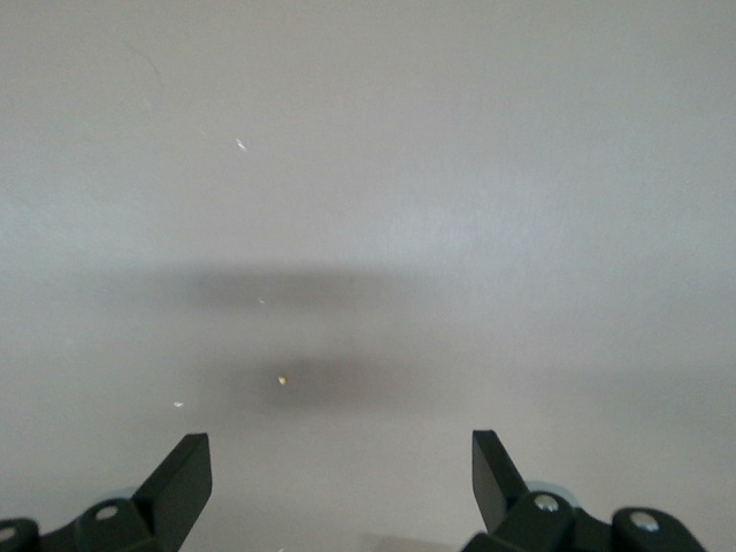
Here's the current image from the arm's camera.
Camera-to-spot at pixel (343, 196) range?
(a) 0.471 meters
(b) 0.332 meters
(b)

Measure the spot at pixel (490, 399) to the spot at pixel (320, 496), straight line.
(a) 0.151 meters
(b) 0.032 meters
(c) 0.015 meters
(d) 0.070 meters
(a)

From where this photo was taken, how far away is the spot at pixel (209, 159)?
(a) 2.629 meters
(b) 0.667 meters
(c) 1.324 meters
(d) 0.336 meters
(d)

